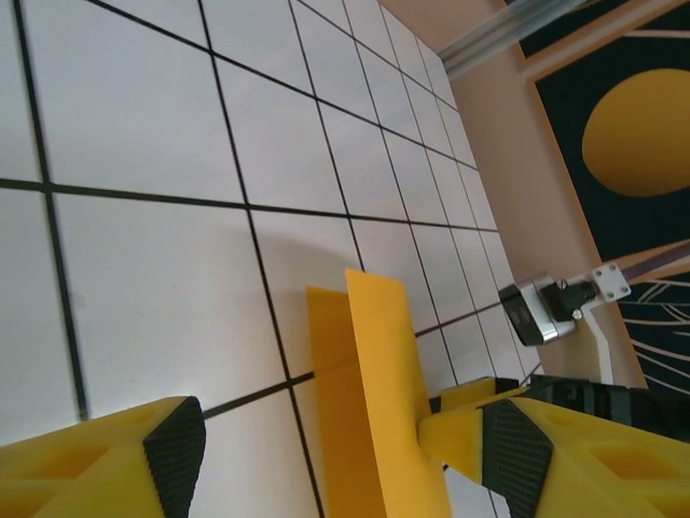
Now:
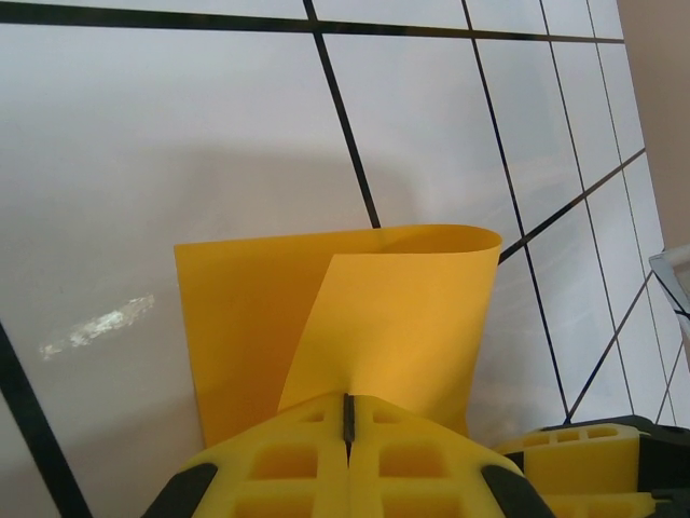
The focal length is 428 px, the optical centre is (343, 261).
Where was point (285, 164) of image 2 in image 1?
[339, 266]
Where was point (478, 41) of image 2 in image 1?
[412, 225]
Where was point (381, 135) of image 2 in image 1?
[372, 261]
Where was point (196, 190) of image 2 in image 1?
[314, 269]
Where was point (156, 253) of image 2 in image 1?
[304, 287]
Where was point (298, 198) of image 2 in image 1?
[343, 279]
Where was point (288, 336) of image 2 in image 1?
[342, 329]
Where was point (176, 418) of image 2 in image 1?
[309, 346]
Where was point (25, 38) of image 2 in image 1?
[277, 216]
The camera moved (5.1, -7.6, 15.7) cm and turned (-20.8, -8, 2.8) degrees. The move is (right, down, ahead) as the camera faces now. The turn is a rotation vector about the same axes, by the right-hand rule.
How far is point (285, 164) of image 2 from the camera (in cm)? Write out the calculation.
Match in image 1: (339, 266)
Lens distortion: small
With the camera's turn undone = (339, 266) rotated by (20.8, 8, -2.8) degrees = (398, 102)
Parallax in x = 398 − 285 = 113 px
Pixels from centre = 398 − 343 = 55 px
Depth = (focal length × move right − pixels from centre × move ahead) ÷ parallax = (428 × 5.1 − 55 × 15.7) ÷ 113 = (2182.8 − 863.5) ÷ 113 = 1319.3 ÷ 113 = 11.7 cm
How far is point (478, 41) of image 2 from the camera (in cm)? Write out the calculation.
Match in image 1: (412, 225)
Lens distortion: small
With the camera's turn undone = (412, 225) rotated by (20.8, 8, -2.8) degrees = (481, 45)
Parallax in y = 45 − 41 = 4 px, too small to triangulate
Depth by eye ≈ 19.8 cm
